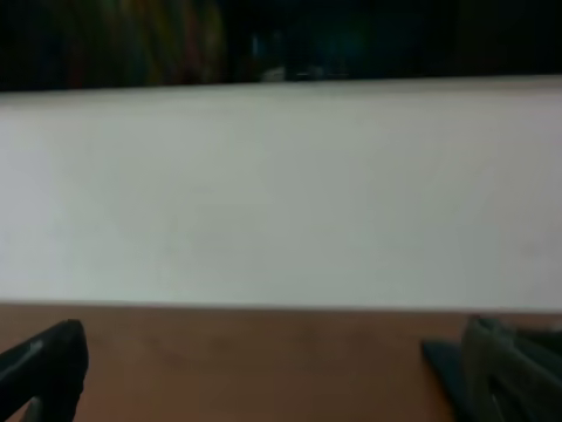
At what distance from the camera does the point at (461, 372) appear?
49.8 centimeters.
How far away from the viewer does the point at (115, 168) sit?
61.0 centimeters.
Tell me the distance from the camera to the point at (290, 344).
59.1 centimeters.
